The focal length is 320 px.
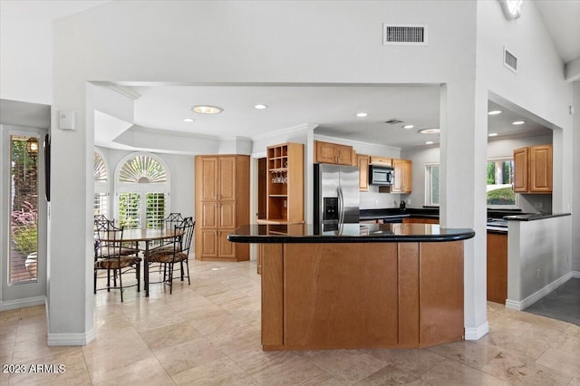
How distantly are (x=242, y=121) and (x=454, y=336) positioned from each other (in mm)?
3966

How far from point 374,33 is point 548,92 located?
3035 mm

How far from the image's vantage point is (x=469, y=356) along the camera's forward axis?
8.34 feet

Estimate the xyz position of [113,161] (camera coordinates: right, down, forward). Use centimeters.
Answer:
(-329, -58, 602)

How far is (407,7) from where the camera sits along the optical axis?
9.32ft

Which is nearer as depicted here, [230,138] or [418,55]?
[418,55]

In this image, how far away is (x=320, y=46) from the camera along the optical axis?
2822 mm

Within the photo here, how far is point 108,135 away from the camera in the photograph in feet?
14.5

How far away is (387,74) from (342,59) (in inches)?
16.6

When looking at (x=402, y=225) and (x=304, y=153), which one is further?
(x=304, y=153)

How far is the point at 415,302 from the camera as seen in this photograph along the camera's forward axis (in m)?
2.66

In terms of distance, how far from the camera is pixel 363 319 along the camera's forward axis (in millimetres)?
2639

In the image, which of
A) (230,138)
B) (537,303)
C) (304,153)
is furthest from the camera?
(230,138)

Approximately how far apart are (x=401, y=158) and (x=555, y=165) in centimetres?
333

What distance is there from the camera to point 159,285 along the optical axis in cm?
467

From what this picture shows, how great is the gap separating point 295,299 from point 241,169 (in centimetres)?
425

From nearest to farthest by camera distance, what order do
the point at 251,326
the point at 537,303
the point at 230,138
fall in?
the point at 251,326
the point at 537,303
the point at 230,138

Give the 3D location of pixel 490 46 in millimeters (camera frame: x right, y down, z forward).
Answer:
(1892, -1380, 3041)

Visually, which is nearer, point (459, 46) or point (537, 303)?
point (459, 46)

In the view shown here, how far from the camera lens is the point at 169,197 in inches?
259

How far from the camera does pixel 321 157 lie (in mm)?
5414

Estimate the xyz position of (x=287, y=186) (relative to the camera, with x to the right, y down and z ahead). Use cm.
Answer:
(-4, -11, 516)

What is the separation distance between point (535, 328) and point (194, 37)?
4.15 metres
